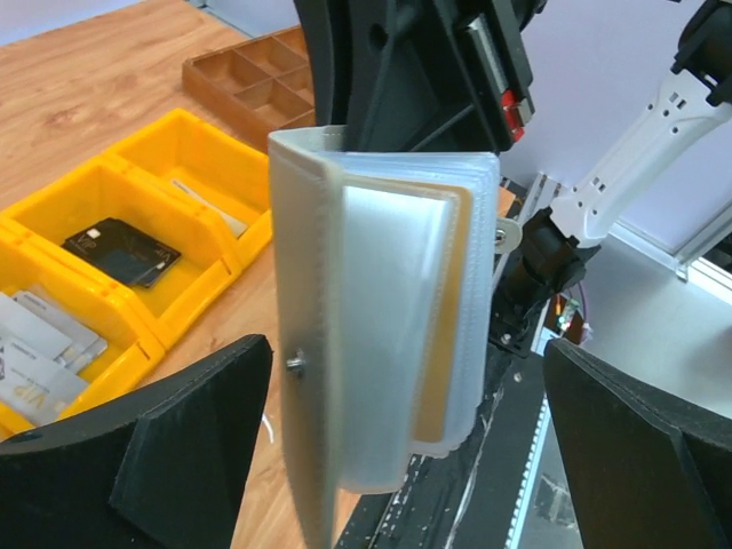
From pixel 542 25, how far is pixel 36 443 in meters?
0.817

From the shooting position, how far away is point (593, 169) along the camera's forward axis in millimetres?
516

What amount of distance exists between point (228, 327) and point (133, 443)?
464mm

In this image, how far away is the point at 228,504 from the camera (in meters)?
0.117

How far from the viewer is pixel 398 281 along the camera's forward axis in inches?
5.06

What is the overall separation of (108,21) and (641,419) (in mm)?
938

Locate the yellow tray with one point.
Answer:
(185, 149)

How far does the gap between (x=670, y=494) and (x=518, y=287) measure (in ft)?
1.885

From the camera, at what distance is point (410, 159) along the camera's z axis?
0.486 ft

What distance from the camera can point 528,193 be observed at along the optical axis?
0.846 meters

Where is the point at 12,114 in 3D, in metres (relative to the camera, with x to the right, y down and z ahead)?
(-0.425, -0.193, 0.627)

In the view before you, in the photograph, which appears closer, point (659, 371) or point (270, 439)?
point (270, 439)

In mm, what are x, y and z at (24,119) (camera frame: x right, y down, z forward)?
(-412, -188, 628)

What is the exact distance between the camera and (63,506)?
2.50 inches

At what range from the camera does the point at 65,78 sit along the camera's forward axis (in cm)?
69.1

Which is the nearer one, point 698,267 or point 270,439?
point 270,439

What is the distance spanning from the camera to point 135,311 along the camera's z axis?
17.30 inches

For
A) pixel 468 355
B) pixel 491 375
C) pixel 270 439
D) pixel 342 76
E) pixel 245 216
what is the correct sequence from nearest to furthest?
pixel 468 355 < pixel 342 76 < pixel 270 439 < pixel 491 375 < pixel 245 216
